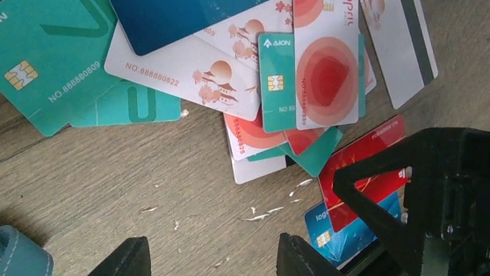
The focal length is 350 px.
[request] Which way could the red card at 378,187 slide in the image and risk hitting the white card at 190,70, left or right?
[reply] Left
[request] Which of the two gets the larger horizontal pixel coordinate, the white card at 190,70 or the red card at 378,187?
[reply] The red card
